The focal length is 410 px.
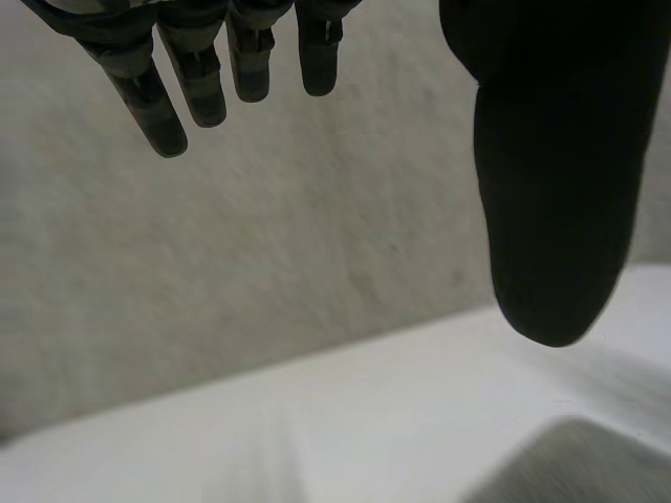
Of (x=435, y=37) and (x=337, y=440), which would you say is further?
(x=435, y=37)

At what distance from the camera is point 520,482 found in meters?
0.359

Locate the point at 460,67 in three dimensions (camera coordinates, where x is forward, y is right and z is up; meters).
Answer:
(0.700, 0.213, 0.321)

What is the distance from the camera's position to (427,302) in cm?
74.8

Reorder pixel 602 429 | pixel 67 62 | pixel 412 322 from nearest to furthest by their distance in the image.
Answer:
1. pixel 602 429
2. pixel 67 62
3. pixel 412 322

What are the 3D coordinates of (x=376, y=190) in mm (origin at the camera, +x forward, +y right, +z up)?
(697, 68, 110)

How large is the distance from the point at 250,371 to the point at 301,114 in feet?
1.406

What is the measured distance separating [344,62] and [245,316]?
441 millimetres

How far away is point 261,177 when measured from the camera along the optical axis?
2.134 ft

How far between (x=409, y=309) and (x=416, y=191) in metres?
0.211

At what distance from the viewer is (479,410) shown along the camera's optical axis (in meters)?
0.471

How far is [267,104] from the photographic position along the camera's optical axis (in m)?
0.637

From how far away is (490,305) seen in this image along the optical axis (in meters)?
0.781

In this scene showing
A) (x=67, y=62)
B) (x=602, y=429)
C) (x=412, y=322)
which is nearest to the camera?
(x=602, y=429)

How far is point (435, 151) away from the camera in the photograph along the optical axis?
2.331 feet

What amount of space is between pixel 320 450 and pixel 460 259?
0.438m

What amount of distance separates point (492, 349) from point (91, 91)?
2.264 feet

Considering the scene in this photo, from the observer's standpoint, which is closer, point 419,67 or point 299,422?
point 299,422

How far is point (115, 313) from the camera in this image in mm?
628

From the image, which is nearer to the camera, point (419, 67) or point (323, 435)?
point (323, 435)

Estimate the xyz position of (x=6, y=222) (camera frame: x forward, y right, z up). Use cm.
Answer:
(57.9, -46.8, 4.6)

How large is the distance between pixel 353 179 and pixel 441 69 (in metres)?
0.241

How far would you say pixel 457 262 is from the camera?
0.751m
